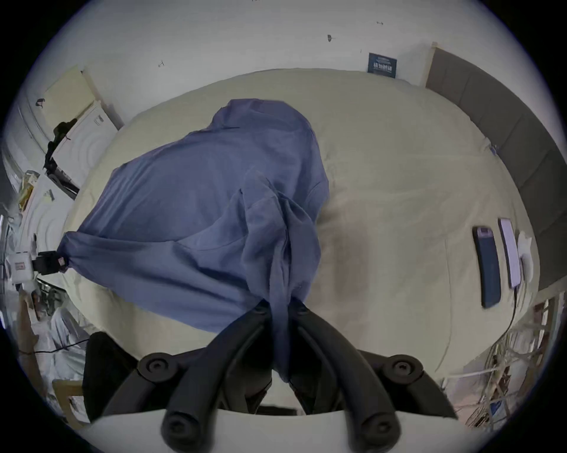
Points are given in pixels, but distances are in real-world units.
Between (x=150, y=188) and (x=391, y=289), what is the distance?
44.1 cm

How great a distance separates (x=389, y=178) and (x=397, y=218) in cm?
7.2

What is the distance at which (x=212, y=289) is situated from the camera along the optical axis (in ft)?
0.609

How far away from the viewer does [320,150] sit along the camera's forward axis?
0.867 ft

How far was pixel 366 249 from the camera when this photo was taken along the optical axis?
189 mm

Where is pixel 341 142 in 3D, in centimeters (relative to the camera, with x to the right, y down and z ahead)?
(10.5, -15.5, 26.9)

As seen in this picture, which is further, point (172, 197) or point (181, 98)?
point (181, 98)

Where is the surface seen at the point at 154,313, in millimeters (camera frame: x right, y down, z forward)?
(-196, 132, 184)

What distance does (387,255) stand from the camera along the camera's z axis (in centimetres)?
18.2

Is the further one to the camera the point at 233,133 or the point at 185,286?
the point at 233,133

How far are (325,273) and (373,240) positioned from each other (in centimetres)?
7.5

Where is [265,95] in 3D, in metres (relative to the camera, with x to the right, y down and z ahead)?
(-0.057, -0.404, 0.411)

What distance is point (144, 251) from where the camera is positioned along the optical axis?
211 mm

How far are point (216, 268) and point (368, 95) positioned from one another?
59.9cm

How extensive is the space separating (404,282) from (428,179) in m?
0.196

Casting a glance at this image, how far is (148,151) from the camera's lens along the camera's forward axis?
0.352 metres

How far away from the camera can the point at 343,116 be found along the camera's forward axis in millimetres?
307

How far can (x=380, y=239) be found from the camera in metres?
0.191

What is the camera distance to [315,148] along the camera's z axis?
26.0cm

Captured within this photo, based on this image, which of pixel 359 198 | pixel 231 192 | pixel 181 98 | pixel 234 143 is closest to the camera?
pixel 359 198

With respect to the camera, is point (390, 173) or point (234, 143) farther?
point (234, 143)

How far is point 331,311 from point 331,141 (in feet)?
0.895

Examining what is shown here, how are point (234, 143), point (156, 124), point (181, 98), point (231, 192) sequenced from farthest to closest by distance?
point (181, 98), point (156, 124), point (234, 143), point (231, 192)
